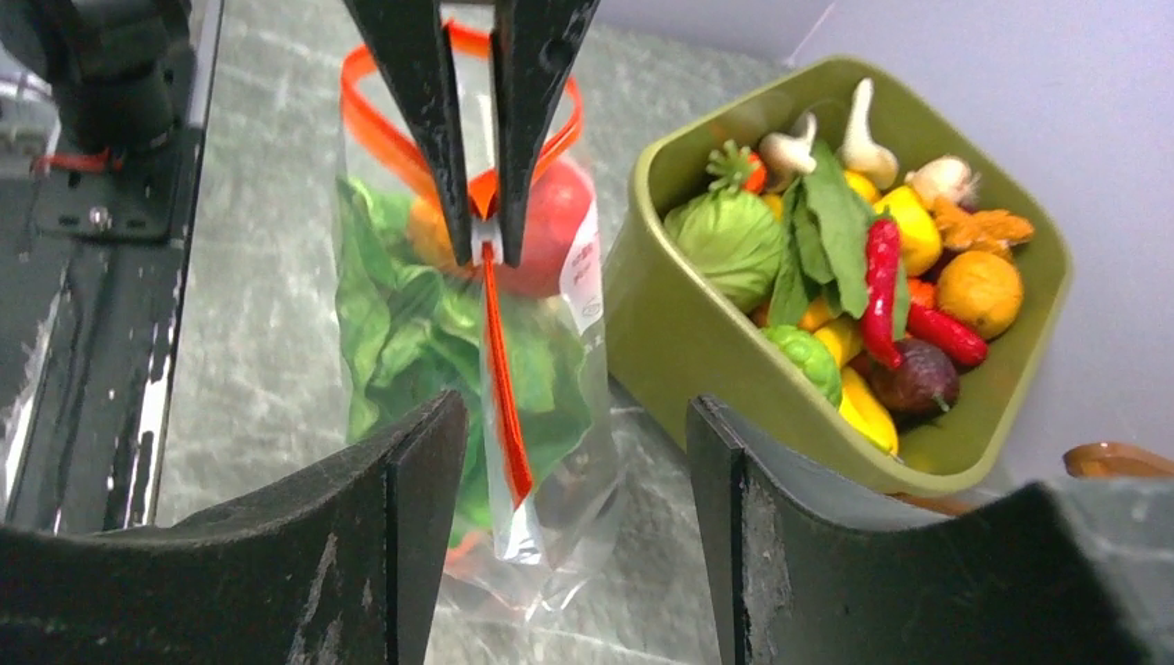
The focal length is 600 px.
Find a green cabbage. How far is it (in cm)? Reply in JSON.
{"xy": [723, 229], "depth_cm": 43.9}
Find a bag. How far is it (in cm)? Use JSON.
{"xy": [402, 367], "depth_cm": 20.7}
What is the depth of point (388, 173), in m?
0.204
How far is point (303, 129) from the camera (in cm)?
49.9
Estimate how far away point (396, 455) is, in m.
0.105
